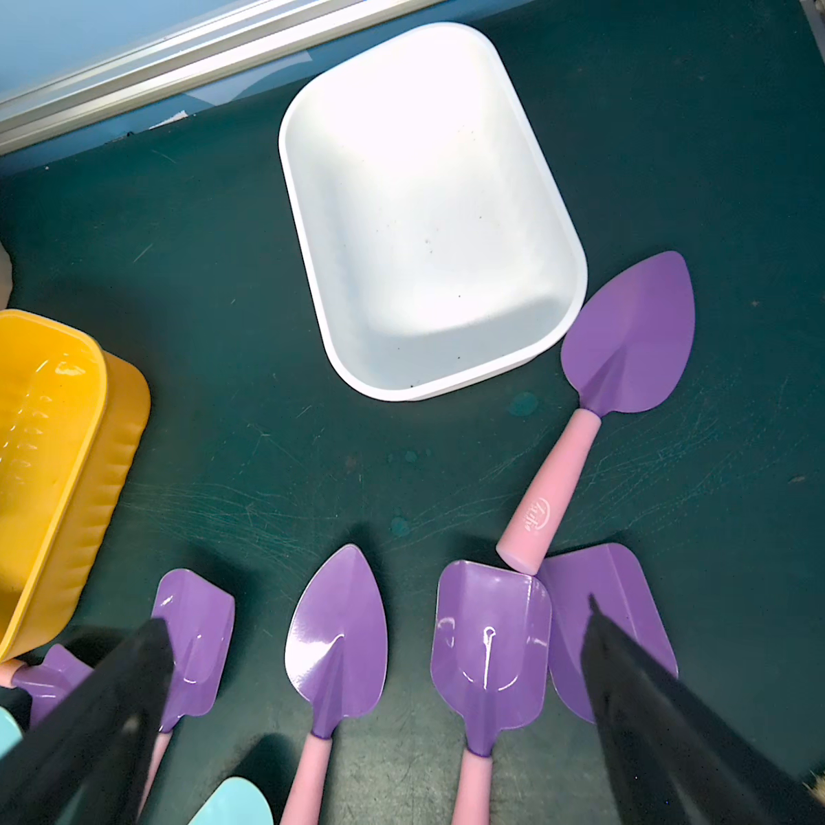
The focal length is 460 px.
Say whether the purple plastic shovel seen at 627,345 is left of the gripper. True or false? False.
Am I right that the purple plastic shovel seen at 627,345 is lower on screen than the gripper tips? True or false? False.
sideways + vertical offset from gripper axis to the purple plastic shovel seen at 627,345 It's 168 millimeters right and 23 millimeters down in the gripper's frame.
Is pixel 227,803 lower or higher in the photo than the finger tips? In the photo, pixel 227,803 appears lower than the finger tips.
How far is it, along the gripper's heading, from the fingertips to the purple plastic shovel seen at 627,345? Around 225 millimeters to go.
